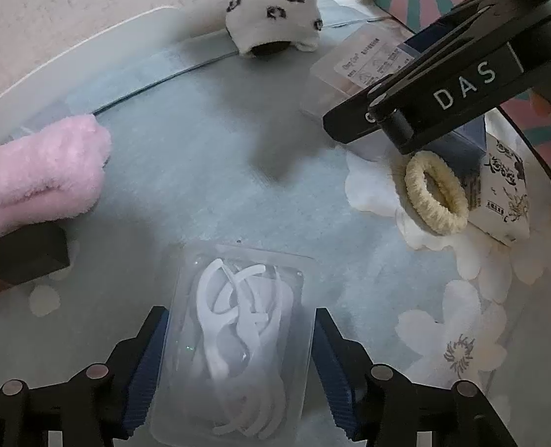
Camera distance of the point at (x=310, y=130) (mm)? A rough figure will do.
175
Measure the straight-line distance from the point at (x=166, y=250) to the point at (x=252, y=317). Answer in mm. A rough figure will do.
55
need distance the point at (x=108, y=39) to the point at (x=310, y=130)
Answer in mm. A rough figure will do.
158
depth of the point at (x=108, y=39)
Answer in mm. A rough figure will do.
165
